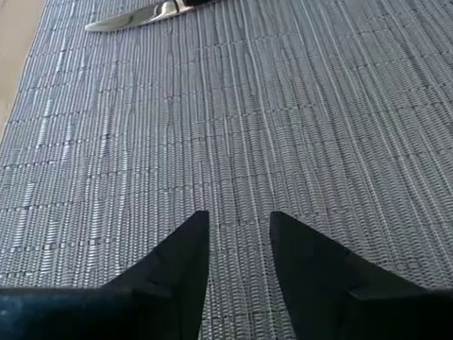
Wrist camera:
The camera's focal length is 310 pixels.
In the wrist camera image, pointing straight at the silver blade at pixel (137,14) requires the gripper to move up.
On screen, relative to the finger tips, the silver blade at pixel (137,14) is higher.
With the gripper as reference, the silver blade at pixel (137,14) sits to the left.
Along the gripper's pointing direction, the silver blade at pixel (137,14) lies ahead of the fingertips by 127 mm.
